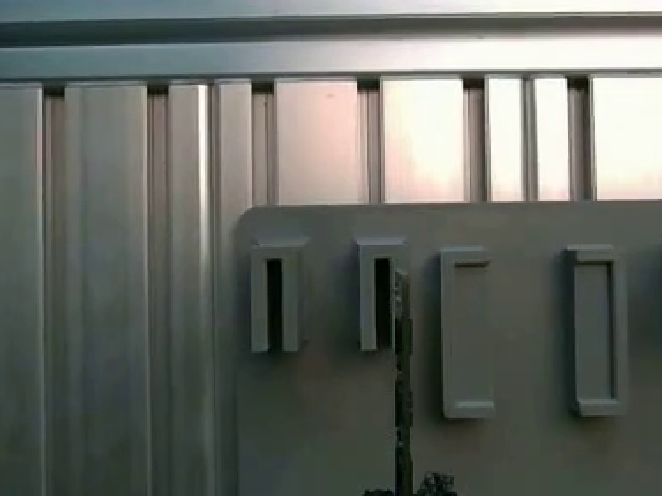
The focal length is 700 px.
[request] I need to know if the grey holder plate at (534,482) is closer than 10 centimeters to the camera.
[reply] No.
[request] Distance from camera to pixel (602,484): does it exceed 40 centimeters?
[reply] No.
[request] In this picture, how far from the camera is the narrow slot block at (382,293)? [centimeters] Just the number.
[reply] 24.2
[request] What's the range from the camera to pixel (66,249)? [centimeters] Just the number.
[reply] 26.5
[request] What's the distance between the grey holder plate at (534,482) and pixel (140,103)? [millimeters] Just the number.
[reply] 202
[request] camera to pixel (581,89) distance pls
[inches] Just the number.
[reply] 10.3
